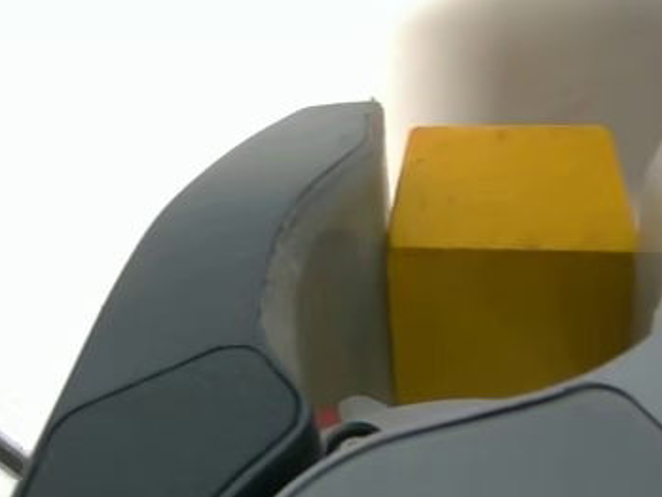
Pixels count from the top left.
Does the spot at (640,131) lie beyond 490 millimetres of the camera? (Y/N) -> N
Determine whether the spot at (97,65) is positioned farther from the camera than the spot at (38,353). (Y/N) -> N
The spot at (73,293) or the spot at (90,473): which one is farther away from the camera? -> The spot at (73,293)
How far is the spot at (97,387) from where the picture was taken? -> 76 millimetres
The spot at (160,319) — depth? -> 81 millimetres
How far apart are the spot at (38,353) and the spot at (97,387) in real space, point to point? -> 255 millimetres
